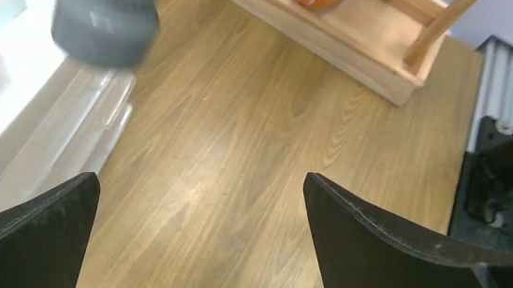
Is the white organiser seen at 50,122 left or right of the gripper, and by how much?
0.112 meters to the left.
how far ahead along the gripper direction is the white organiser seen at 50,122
0.093 meters.
